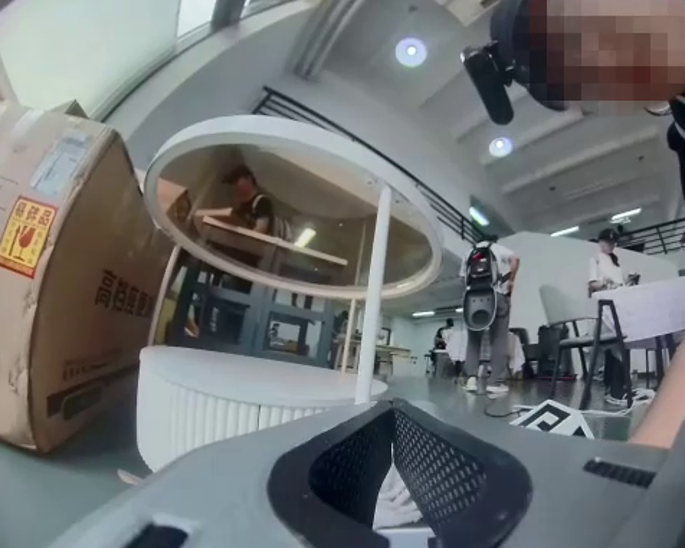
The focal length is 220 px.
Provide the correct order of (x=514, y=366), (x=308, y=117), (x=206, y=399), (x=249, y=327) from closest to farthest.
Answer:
(x=206, y=399)
(x=249, y=327)
(x=514, y=366)
(x=308, y=117)

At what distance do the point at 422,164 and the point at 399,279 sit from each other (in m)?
4.759

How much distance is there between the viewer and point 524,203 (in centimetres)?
591.6

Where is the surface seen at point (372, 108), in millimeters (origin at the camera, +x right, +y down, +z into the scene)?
(474, -3404, 3926)

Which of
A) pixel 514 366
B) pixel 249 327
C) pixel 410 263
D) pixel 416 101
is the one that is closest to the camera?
pixel 410 263

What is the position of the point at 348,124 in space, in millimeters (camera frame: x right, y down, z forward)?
(32, -2692, 3582)

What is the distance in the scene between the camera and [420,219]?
26.0cm

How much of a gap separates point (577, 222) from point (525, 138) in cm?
448.7

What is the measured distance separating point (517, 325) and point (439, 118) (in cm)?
549.2

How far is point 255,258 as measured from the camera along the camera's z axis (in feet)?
1.902

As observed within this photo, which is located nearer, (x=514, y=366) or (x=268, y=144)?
(x=268, y=144)

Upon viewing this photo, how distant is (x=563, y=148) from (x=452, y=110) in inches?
131.75

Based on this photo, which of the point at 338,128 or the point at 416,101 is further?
the point at 416,101

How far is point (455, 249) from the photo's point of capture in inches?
151.73

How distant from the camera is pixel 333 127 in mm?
3361

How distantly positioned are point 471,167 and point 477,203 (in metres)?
1.065

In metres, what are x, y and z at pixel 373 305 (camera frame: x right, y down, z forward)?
(0.026, 0.027, 0.184)

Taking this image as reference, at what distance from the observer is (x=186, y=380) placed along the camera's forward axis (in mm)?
191

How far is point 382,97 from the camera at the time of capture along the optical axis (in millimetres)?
4099

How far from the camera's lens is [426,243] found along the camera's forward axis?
316mm

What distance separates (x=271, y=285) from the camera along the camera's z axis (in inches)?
28.44

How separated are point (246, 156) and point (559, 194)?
8.882 meters
